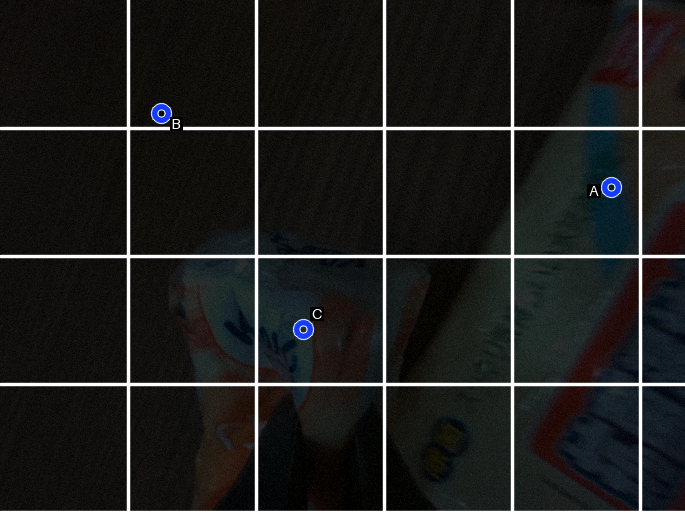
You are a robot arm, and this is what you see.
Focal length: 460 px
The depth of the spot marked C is 8 centimeters.
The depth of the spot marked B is 24 centimeters.
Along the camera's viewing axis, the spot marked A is 14 centimeters out.
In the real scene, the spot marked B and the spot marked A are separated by 21 centimeters, point to point.
